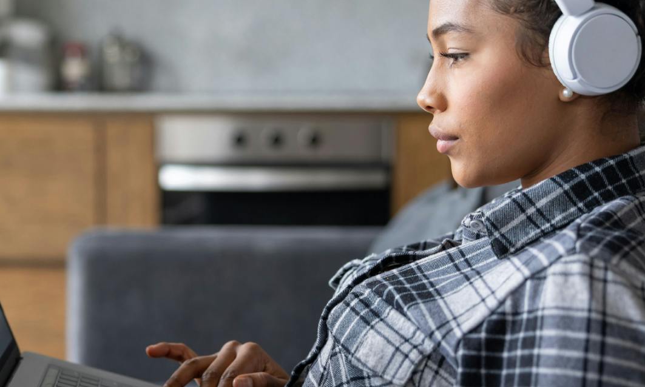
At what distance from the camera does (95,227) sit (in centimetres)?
272

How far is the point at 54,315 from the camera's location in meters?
2.71

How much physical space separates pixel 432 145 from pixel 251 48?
3.04 ft

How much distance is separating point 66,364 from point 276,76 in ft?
7.63

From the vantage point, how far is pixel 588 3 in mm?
813

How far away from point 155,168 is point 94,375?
1.65 m

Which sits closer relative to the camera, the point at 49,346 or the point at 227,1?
the point at 49,346

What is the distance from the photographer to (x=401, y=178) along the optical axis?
2.67 meters

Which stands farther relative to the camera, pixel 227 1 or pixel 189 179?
pixel 227 1

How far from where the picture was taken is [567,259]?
72 centimetres

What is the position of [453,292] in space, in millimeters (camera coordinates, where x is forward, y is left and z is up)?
(825, -106, -79)

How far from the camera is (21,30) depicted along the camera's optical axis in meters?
3.10

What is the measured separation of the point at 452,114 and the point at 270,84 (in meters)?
2.47

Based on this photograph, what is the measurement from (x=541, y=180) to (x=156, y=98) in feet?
6.09

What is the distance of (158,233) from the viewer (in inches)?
72.0

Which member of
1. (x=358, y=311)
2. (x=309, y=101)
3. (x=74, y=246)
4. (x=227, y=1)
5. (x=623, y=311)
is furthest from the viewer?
(x=227, y=1)

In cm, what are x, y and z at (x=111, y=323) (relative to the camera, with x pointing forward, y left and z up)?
(178, 38, -23)

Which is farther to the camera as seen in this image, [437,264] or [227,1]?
[227,1]

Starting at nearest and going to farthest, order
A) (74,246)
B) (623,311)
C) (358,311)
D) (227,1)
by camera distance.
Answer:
1. (623,311)
2. (358,311)
3. (74,246)
4. (227,1)

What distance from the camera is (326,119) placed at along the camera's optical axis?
2647mm

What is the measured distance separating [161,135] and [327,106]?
453mm

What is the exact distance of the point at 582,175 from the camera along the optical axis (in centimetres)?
85

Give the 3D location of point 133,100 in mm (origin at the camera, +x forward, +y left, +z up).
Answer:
(2633, 505, 248)
